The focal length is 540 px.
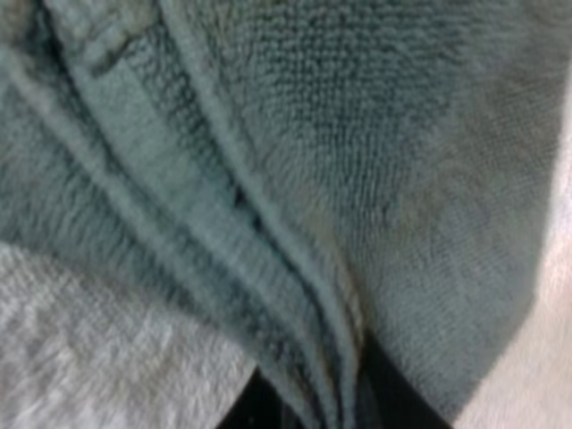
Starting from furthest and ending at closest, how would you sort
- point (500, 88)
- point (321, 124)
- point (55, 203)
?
1. point (500, 88)
2. point (321, 124)
3. point (55, 203)

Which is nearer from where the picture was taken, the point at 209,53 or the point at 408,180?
the point at 209,53

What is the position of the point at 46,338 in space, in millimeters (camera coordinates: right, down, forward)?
(-41, 19, 91)

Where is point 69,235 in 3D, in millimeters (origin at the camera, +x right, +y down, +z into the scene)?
(-38, 2, 90)

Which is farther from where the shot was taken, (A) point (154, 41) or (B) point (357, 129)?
(B) point (357, 129)

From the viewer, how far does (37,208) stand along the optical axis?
0.09 metres

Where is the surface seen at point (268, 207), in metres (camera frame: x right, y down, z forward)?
(-0.006, -0.003, 0.104)

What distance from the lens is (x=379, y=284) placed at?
0.12 metres

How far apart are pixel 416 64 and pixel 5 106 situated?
3.11 inches

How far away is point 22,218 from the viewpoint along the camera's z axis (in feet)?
0.28

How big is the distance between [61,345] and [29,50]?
47 millimetres

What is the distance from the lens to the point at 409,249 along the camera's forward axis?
0.13m

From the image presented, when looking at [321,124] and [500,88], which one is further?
[500,88]

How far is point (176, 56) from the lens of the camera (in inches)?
3.62

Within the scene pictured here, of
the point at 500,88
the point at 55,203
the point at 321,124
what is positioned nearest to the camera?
the point at 55,203

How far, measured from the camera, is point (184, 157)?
96 millimetres

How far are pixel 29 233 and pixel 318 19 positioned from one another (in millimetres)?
63

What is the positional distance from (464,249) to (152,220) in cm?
8.2

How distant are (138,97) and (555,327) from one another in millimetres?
158

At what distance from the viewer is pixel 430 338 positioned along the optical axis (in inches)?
5.36

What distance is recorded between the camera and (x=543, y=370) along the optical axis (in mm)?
186

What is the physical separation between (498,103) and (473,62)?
1.6cm

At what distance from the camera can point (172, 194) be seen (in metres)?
0.10
